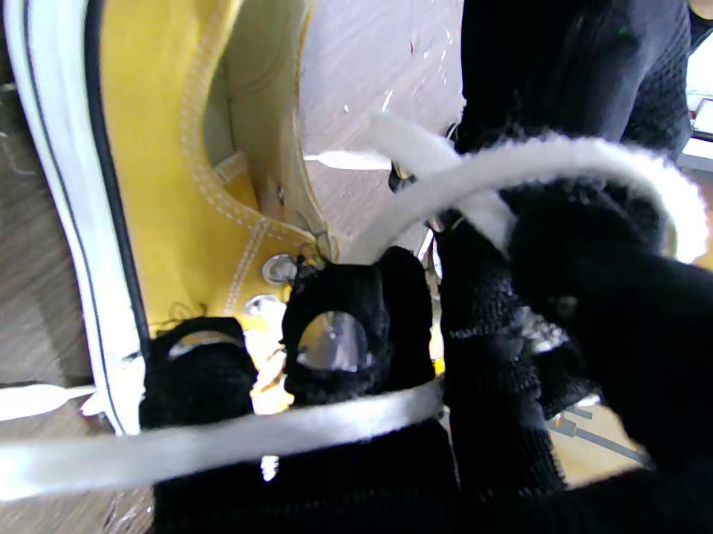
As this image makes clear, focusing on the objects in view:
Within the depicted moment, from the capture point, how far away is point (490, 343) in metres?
0.099

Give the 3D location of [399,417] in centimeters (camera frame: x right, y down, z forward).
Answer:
(0.9, 3.3, 8.8)

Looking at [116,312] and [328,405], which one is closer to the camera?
[328,405]

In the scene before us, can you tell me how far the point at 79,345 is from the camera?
154 millimetres

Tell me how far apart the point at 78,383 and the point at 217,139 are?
0.109m

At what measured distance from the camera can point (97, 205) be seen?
0.411ft

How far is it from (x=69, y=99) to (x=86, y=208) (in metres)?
0.032

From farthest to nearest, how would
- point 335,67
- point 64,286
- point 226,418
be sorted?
1. point 335,67
2. point 64,286
3. point 226,418

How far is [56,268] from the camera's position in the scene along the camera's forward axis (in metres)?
0.138

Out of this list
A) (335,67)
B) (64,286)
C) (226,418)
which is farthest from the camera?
(335,67)

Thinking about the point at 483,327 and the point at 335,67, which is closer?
the point at 483,327

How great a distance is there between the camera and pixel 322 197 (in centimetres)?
28.2

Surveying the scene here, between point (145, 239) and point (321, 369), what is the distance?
9.3cm

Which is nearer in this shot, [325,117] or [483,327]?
[483,327]

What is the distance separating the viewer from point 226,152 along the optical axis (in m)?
0.172

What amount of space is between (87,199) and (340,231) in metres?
0.210

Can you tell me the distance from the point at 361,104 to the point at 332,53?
53 millimetres

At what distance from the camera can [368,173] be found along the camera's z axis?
1.095ft

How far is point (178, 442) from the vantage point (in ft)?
0.254

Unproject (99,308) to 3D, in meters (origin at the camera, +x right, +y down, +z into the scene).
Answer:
(-0.090, 0.015, 0.145)

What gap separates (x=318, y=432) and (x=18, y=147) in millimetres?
117

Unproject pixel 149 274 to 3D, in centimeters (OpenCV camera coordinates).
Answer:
(-7.4, 0.3, 14.8)

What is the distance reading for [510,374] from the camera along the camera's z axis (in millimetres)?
99
